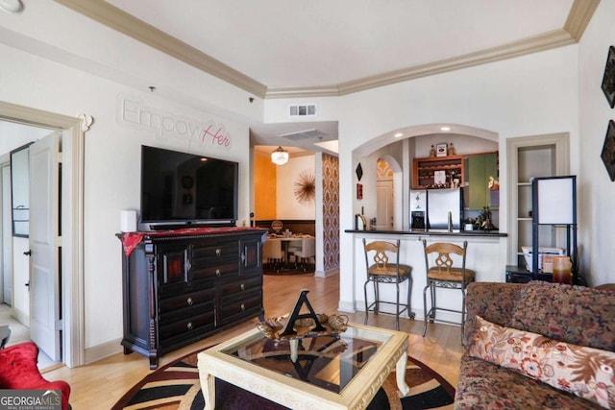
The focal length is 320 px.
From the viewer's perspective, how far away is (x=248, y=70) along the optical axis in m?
3.81

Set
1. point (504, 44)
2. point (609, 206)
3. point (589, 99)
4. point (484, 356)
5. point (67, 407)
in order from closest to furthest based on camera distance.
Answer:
point (67, 407)
point (484, 356)
point (609, 206)
point (589, 99)
point (504, 44)

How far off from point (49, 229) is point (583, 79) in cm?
497

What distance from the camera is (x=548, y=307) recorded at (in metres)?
1.71

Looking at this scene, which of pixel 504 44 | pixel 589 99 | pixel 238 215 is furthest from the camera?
pixel 238 215

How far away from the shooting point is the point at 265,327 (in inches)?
82.8

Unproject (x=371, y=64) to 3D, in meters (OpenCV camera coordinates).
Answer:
(0.75, -1.64, 3.70)

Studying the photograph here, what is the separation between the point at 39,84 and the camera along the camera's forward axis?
2523 mm

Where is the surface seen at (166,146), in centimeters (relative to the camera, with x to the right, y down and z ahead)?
(-153, -64, 343)

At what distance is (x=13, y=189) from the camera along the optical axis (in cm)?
387

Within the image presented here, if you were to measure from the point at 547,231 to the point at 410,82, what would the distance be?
2.25 metres

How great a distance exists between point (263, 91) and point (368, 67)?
4.73 feet

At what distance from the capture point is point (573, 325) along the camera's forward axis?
1.59 meters

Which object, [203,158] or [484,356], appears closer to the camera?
[484,356]

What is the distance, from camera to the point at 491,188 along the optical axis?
5867mm

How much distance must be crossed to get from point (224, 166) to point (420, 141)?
4627 millimetres

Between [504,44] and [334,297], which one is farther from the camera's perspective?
[334,297]

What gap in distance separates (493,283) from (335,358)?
1.14 m

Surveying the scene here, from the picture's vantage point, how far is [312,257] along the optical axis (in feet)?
25.5

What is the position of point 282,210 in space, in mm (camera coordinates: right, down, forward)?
(-665, 157, 8578)

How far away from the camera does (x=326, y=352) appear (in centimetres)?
212

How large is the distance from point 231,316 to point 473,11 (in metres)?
3.70

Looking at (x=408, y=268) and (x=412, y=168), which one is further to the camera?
(x=412, y=168)
